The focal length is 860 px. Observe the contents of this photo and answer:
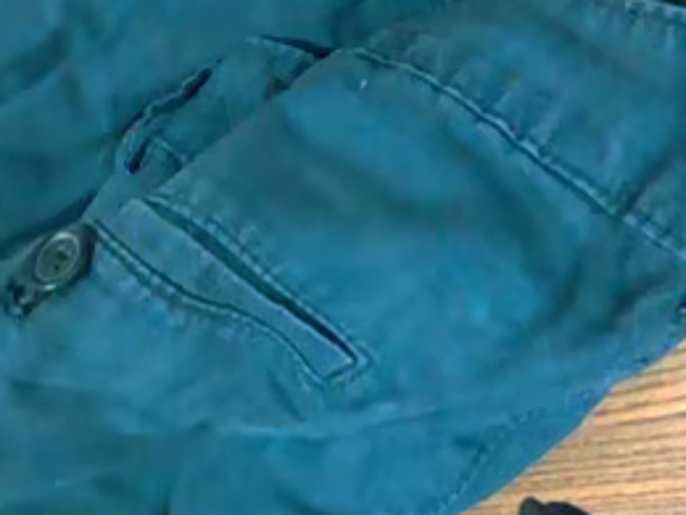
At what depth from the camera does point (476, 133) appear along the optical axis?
0.189 meters

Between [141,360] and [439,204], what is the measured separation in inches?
2.95

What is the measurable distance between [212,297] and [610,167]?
0.087 m

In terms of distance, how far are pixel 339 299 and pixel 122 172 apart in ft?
0.310

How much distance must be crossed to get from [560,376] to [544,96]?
0.060m

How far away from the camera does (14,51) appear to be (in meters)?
0.246

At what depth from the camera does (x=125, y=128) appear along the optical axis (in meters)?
0.249

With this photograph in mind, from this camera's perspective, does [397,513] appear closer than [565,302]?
No

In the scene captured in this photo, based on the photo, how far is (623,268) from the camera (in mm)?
191

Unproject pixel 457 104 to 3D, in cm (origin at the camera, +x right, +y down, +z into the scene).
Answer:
(2.3, -3.3, 19.0)

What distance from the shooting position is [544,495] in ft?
0.806

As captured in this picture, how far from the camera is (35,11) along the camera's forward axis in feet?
0.797

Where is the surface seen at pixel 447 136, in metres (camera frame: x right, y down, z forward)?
(0.021, -0.026, 0.189)

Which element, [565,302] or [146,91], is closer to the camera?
[565,302]

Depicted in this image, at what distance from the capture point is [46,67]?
248 mm

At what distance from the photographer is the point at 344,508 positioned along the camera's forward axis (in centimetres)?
23.8

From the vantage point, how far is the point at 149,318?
191 millimetres

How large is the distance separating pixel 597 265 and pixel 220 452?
0.108m

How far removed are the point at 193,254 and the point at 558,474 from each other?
11.9 centimetres

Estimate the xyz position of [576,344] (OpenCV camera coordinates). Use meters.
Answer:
(0.048, 0.018, 0.194)
